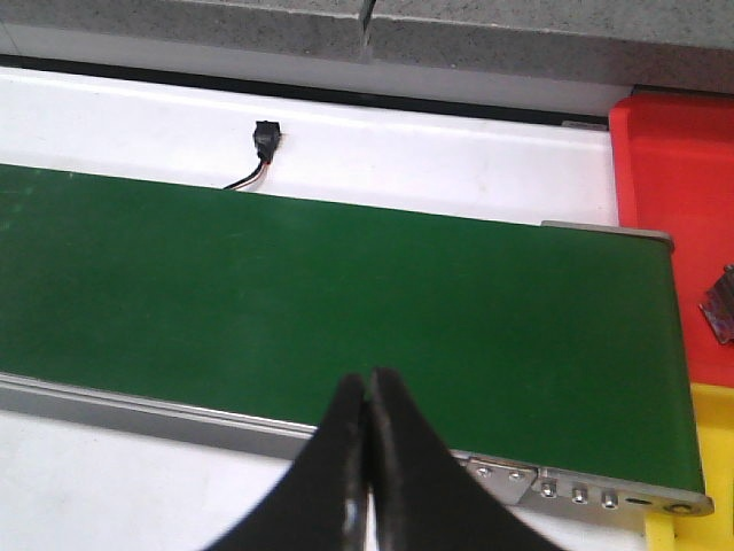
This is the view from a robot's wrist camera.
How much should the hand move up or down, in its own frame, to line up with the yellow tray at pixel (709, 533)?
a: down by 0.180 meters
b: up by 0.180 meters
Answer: a: down by 0.180 meters
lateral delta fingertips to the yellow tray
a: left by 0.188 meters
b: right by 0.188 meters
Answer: b: right by 0.188 meters
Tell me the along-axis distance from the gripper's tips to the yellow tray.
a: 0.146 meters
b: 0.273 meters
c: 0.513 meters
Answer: a: 0.146 meters
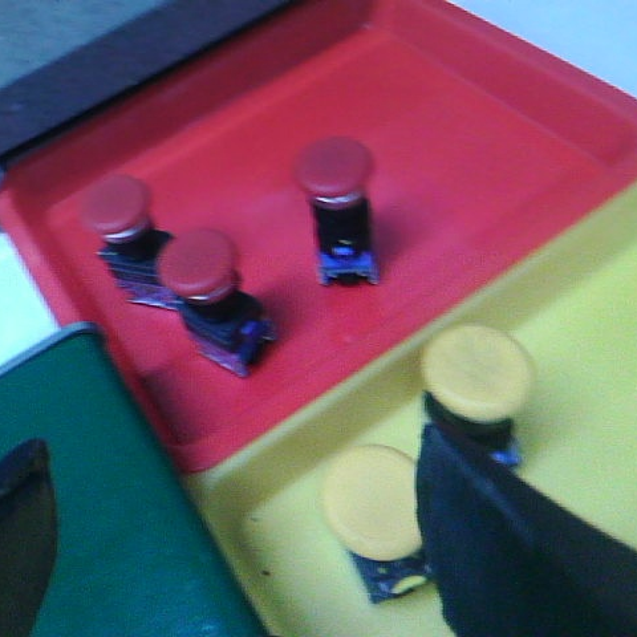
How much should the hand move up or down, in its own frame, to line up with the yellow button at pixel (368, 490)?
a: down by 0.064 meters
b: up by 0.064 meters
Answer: a: down by 0.064 meters
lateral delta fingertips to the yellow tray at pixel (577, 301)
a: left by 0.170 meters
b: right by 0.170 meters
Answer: b: right by 0.170 meters
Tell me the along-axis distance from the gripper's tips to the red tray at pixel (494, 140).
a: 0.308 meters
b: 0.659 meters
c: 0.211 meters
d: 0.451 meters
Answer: a: 0.308 meters
